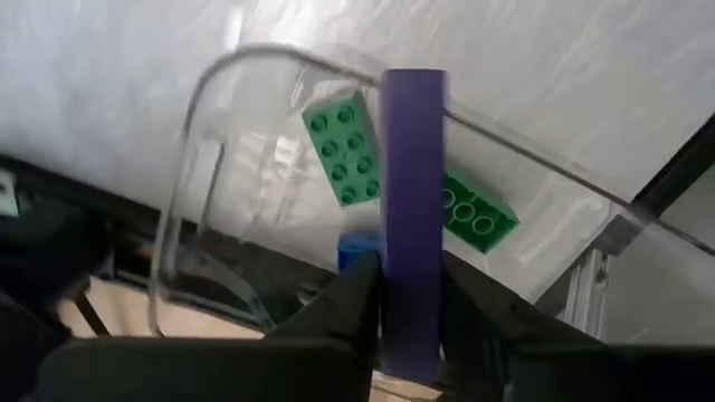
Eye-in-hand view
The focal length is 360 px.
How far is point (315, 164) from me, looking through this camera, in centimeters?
24.4 centimeters
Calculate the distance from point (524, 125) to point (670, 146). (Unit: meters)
0.091 meters
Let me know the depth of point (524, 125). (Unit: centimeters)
22.1 centimeters
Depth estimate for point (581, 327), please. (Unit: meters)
0.258 meters
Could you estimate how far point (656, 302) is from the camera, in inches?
11.0 inches
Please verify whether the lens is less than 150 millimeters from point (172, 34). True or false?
false
